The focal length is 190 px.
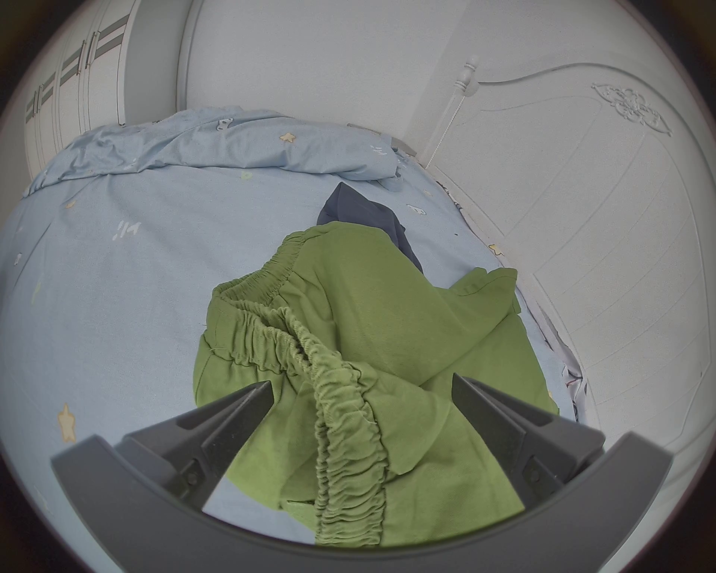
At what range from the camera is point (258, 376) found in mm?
109

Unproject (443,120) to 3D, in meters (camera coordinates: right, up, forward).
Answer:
(0.385, 0.736, 0.642)

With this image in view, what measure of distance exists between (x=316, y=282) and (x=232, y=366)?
0.094 m

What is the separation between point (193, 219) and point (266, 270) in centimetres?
16.1

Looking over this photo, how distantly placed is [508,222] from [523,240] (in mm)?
73

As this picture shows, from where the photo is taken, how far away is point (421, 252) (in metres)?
0.314

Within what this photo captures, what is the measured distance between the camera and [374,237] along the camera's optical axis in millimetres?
187

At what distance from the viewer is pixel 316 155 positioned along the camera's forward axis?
359mm

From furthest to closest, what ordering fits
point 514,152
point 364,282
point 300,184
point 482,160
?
point 482,160 > point 514,152 > point 300,184 > point 364,282

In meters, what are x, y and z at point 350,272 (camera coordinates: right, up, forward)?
(-0.005, 0.011, 0.157)

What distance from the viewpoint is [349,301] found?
0.496 feet

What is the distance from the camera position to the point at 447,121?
624 millimetres

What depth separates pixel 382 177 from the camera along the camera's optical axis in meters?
0.415

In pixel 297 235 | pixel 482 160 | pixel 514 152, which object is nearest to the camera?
pixel 297 235

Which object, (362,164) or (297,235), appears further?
(362,164)

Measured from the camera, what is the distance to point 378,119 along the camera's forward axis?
104.0 centimetres

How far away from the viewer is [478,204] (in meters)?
0.529

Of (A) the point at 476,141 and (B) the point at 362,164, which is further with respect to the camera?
(A) the point at 476,141

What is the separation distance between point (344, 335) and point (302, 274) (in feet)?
0.219

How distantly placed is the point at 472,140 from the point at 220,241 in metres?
0.805

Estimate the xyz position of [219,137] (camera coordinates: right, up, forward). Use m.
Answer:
(-0.294, 0.319, 0.291)

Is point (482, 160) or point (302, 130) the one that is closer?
point (302, 130)

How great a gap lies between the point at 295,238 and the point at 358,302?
10.7 centimetres
